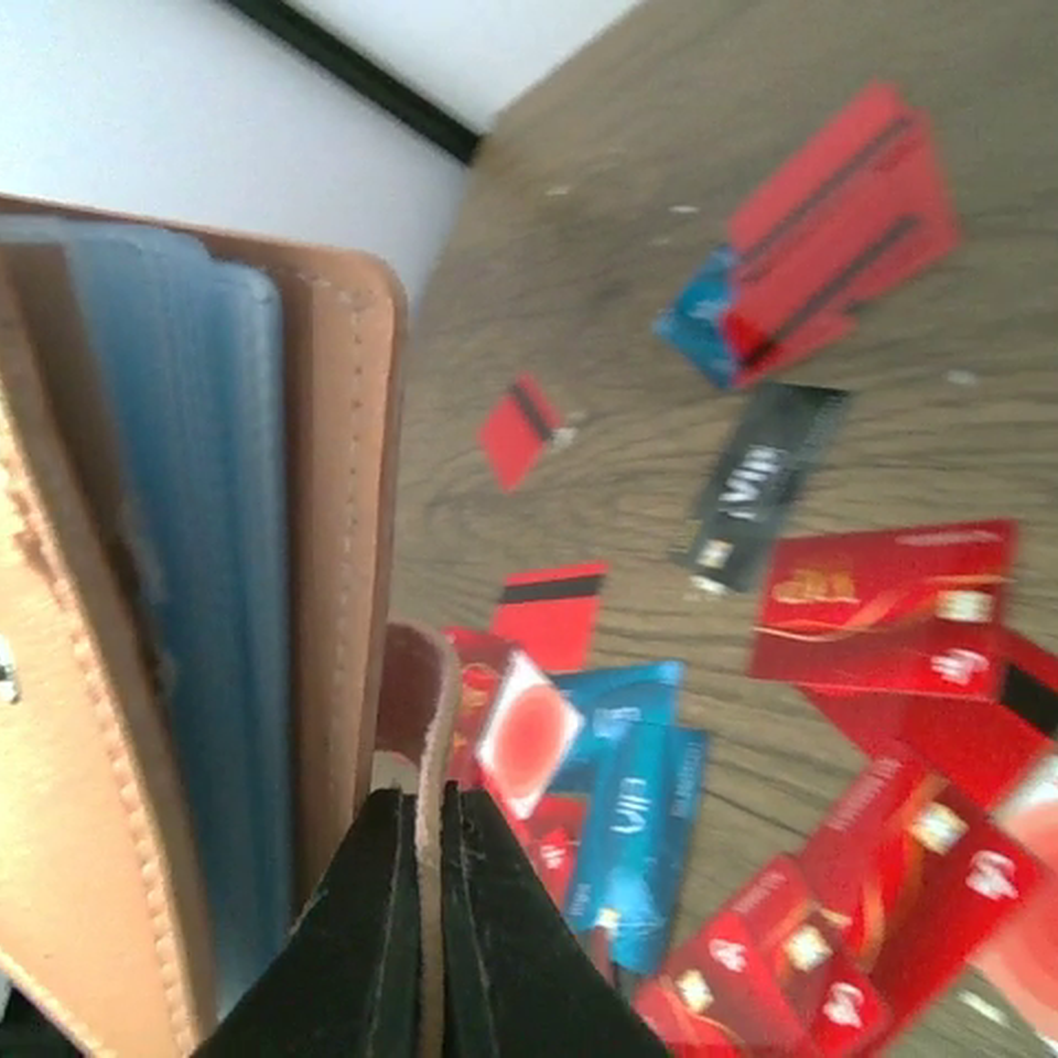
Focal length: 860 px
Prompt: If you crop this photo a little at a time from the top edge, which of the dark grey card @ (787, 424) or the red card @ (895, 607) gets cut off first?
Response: The dark grey card

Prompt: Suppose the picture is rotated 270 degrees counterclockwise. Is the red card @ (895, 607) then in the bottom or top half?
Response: Bottom

